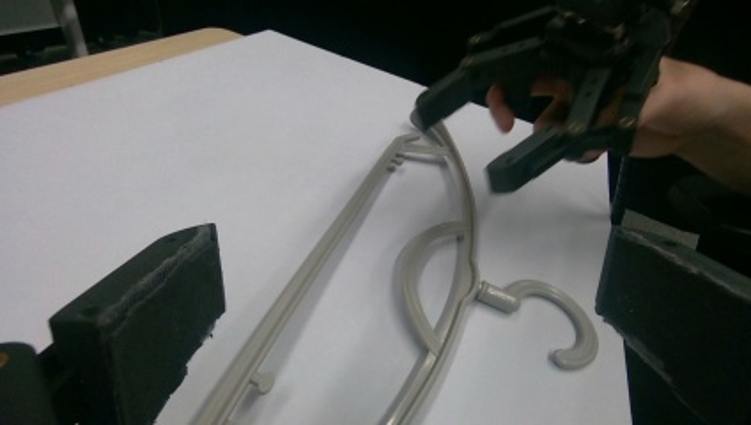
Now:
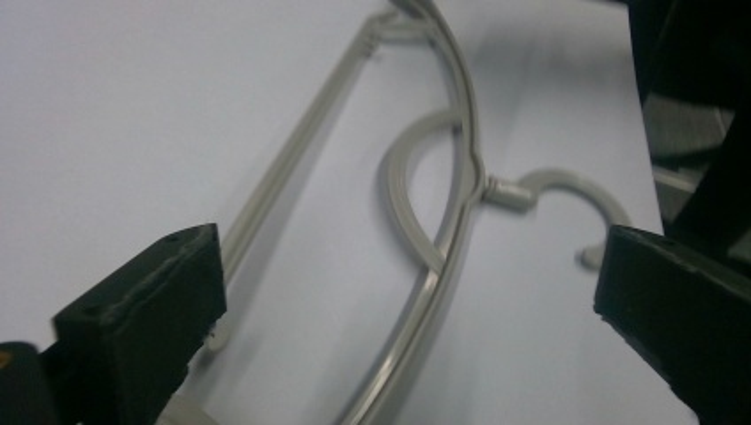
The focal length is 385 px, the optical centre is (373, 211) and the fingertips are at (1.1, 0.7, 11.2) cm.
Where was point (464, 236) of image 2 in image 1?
[459, 328]
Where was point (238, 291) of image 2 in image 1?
[278, 350]
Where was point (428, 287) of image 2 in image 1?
[427, 364]
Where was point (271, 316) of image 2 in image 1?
[302, 372]
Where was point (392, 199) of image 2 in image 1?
[404, 288]
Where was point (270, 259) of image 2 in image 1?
[304, 327]
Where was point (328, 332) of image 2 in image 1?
[345, 391]
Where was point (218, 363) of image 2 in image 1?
[258, 405]
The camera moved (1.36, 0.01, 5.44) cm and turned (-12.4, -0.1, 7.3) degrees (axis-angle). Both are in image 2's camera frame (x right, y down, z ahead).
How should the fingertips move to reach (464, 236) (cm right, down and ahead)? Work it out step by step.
Match in image 1: (459, 328)
Lens distortion: small
With the camera's turn undone = (459, 328) rotated by (12.4, 0.1, -7.3) degrees = (465, 230)
Disparity in y = 230 - 236 = -6 px, too small to triangulate
Depth ~ 19.4 cm
Right of the camera = (x - centre x) * depth / focal length = (464 - 373) * 19.4 / 385 = 4.6 cm
Down from the camera = (y - centre y) * depth / focal length = (236 - 211) * 19.4 / 385 = 1.3 cm
Offset = (right, down, depth) - fingertips = (4.6, 1.3, 19.4) - (1.1, 0.7, 11.2) = (3.5, 0.6, 8.2) cm
Would closing now pinch that exact spot? no
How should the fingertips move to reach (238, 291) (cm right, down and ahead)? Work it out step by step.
Match in image 1: (278, 350)
Lens distortion: small
With the camera's turn undone = (278, 350) rotated by (12.4, 0.1, -7.3) degrees = (296, 272)
Disparity in x = 296 - 238 = 58 px
Pixels from centre = 296 - 373 = -77 px
Depth = (focal length * move right - pixels from centre * move ahead) / disparity = (385 * 1.36 - (-77) * 5.44) / 58 = (523.6 - (-418.88)) / 58 = 942.48 / 58 = 16.2 cm
Right of the camera = (x - centre x) * depth / focal length = (238 - 373) * 16.2 / 385 = -5.7 cm
Down from the camera = (y - centre y) * depth / focal length = (291 - 211) * 16.2 / 385 = 3.4 cm
Offset = (right, down, depth) - fingertips = (-5.7, 3.4, 16.2) - (1.1, 0.7, 11.2) = (-6.8, 2.7, 5.0) cm
Would closing now pinch that exact spot? no
